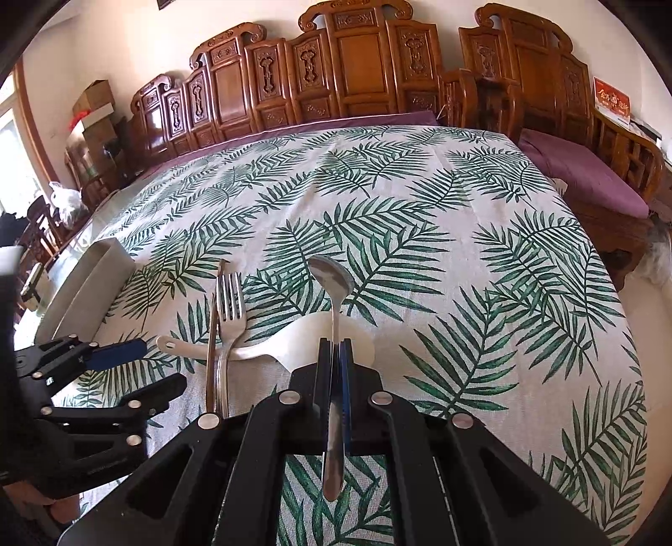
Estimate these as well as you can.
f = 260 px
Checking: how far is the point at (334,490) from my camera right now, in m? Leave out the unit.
0.083

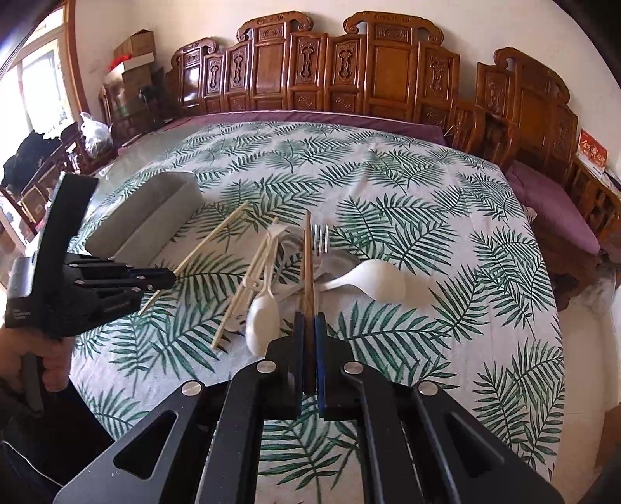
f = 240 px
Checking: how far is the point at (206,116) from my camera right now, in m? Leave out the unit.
1.319

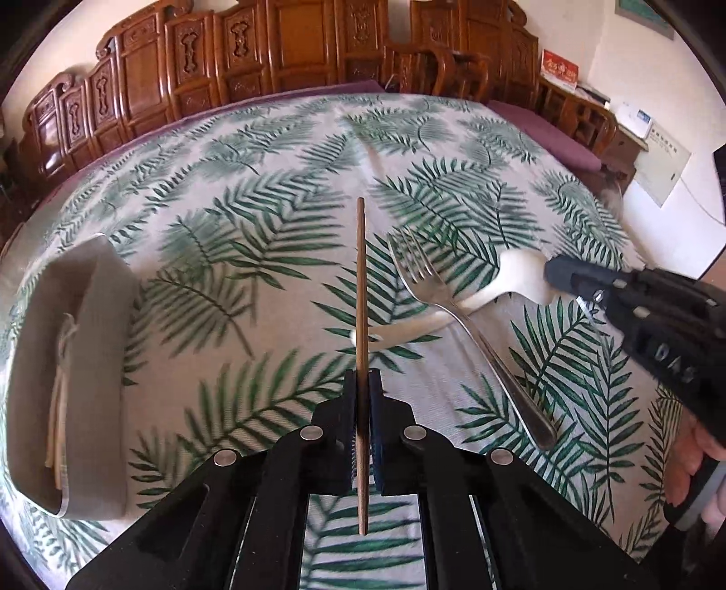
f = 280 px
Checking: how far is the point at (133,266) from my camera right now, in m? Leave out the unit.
0.194

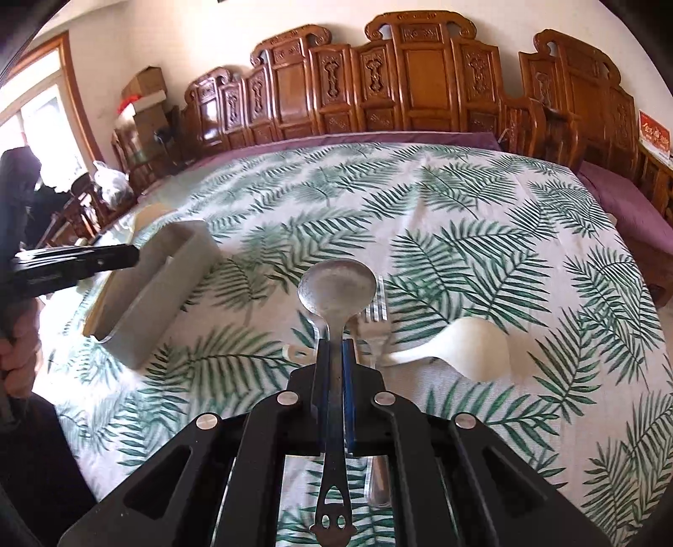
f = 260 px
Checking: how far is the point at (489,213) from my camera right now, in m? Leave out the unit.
0.289

